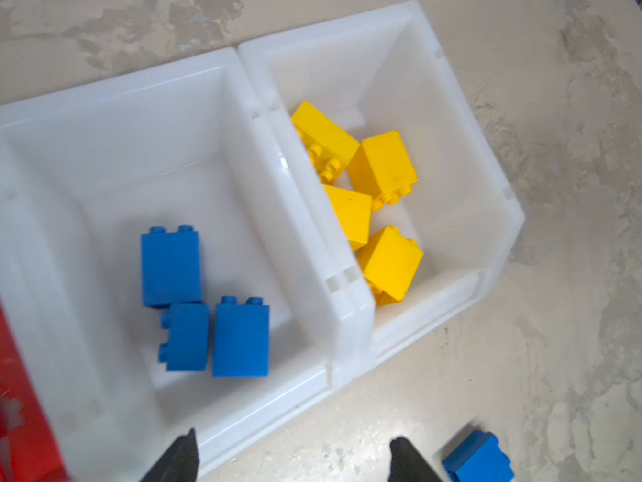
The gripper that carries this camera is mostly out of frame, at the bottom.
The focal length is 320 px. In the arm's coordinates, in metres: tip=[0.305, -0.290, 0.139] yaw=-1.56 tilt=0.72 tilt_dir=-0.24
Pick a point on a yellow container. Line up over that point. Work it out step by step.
Yellow container: at (472, 169)
Going straight down, the gripper lands at: (261, 413)
Gap right in the picture ≈ 0.123 m
Gap up in the picture ≈ 0.130 m
Picture right, in the arm's axes = (cos(yaw), sin(yaw)) = (cos(-1.56), sin(-1.56)) = (0.011, -1.000)
Picture up, in the arm's axes = (-sin(yaw), cos(yaw)) = (1.000, 0.011)
Move = gap right × picture right + gap up × picture up = 0.123 × (0.011, -1.000) + 0.130 × (1.000, 0.011) = (0.131, -0.122) m
Target = tip + move = (0.305, -0.290) + (0.131, -0.122) = (0.436, -0.412) m
Length of the move = √(0.131² + (-0.122)²) = 0.179 m
Lined up before the move (within 0.02 m)? 0.179 ≥ 0.02, so no
